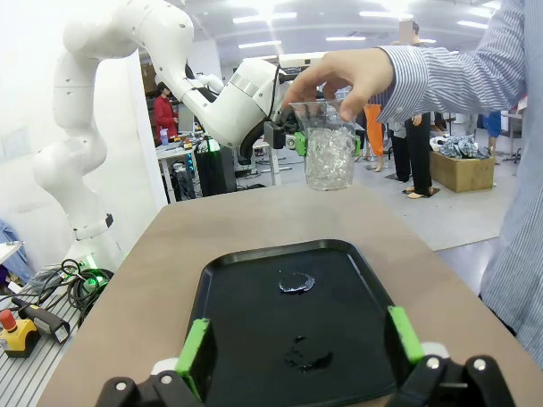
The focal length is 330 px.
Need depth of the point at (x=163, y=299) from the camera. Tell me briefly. Depth: 474 mm.
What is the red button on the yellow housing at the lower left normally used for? Stopping a machine in an emergency
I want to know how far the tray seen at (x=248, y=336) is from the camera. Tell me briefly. Roughly 365 mm.
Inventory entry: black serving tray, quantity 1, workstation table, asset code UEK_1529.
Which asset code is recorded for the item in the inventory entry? UEK_1529
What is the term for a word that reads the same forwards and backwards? Such a word is called a palindrome.
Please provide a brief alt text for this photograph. Hand holding a clear cup near a white robot arm
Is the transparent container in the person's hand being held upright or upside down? Upright
